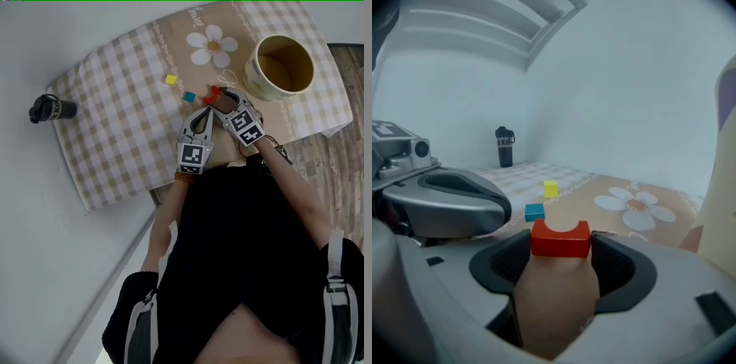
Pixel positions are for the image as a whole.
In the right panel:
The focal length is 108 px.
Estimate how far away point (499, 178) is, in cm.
36.0
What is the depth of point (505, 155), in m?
0.524
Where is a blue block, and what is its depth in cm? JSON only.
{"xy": [534, 212], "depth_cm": 16.3}
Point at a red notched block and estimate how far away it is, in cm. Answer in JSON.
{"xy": [560, 238], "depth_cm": 10.6}
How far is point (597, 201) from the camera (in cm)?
22.6
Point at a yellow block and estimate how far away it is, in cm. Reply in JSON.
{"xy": [551, 187], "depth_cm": 23.4}
